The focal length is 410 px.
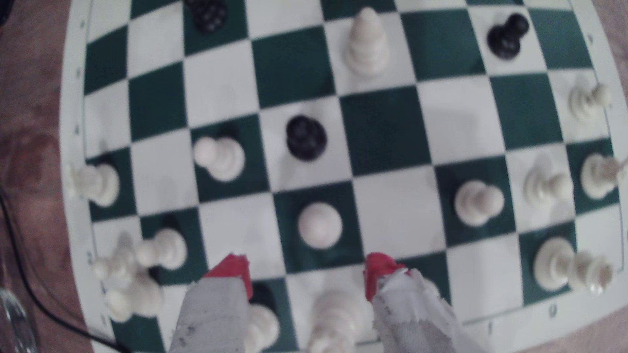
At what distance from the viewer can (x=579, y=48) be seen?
16.8 centimetres

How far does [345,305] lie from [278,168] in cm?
6.8

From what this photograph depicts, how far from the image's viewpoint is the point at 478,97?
0.17 meters

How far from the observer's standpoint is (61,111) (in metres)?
0.19

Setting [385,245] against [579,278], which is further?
[385,245]

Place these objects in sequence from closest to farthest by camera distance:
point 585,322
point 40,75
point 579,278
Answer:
1. point 579,278
2. point 585,322
3. point 40,75

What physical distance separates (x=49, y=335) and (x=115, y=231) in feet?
0.38

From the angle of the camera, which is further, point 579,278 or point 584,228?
point 584,228

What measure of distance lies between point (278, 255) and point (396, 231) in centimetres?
5.4

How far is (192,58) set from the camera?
0.18 meters

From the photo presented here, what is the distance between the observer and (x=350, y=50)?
0.541ft

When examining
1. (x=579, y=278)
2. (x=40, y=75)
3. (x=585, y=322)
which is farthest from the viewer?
(x=40, y=75)

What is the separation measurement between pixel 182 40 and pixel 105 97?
0.184 ft

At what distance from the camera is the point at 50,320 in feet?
0.63

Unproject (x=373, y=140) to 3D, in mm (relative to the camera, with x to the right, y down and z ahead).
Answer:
(19, -20, 177)

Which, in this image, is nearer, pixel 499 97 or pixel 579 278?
pixel 579 278

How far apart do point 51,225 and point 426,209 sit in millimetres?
219

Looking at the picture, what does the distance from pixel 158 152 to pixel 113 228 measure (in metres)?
0.05

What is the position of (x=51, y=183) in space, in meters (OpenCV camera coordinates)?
(-0.174, -0.001, 0.194)

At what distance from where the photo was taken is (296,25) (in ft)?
0.59

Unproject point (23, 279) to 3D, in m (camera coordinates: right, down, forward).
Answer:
(-0.218, 0.068, 0.193)

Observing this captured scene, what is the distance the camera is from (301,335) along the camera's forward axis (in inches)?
6.95

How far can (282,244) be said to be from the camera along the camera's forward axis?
18.0 cm
